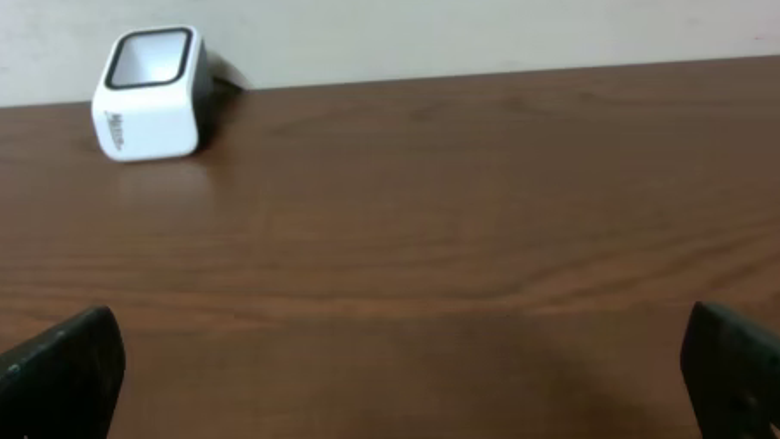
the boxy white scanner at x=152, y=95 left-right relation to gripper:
Left
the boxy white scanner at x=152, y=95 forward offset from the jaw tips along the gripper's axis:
0.386 m
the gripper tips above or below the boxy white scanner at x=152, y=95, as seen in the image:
Below
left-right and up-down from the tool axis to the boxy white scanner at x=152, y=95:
0.212 m to the left; 0.083 m down
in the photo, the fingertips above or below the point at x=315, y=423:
Above
